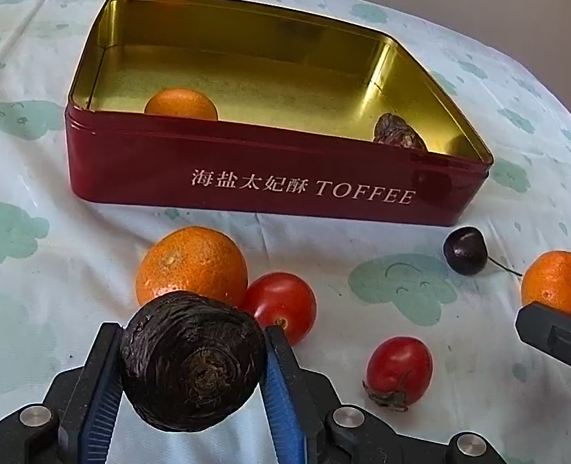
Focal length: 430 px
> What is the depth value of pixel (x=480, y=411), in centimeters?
17.8 cm.
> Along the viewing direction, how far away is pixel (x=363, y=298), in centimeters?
20.1 cm.
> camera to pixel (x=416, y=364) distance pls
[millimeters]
157 mm.
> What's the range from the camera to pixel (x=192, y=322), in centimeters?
10.2 cm.
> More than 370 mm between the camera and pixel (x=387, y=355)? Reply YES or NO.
NO.
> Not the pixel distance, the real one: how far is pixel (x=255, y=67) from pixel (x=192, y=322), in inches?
10.6 in.
